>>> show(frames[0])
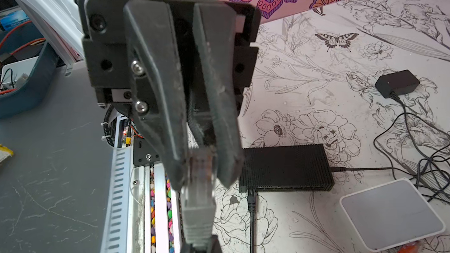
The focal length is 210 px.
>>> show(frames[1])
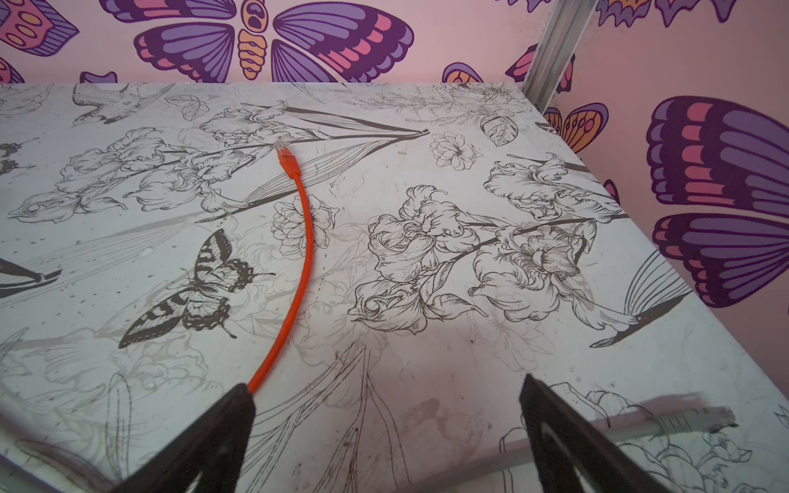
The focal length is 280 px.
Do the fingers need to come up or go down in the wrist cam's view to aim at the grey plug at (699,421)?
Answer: down
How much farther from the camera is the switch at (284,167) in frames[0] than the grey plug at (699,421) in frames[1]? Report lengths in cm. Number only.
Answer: 18.5
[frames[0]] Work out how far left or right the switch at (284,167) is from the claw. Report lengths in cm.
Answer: right by 14.2
